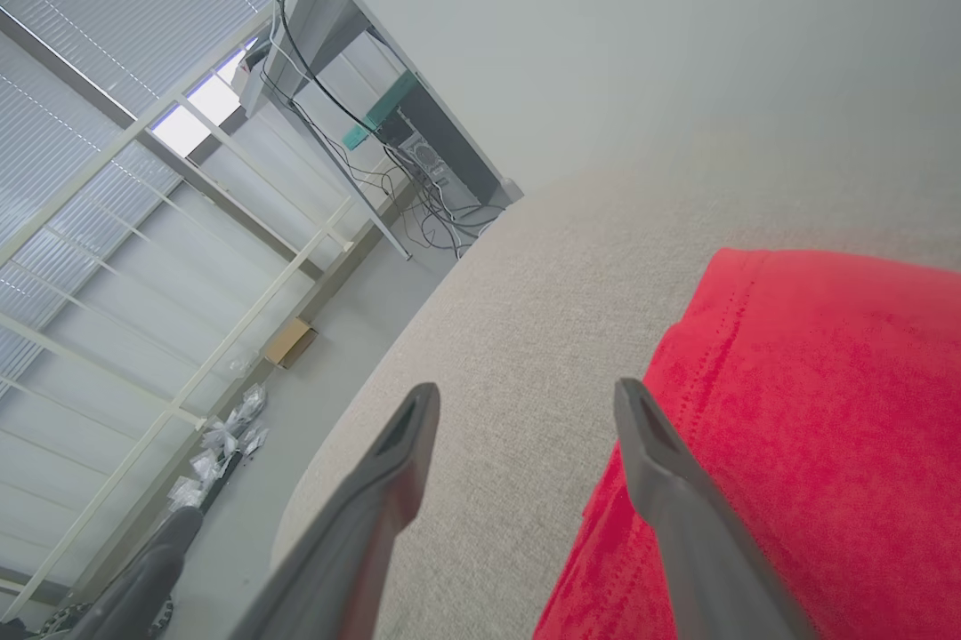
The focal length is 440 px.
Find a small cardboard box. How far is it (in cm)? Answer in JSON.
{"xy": [290, 341], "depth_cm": 171.2}
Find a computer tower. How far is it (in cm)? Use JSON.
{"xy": [433, 168], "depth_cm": 137.0}
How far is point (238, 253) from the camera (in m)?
1.78
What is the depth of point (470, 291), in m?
0.40
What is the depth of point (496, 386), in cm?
27.7
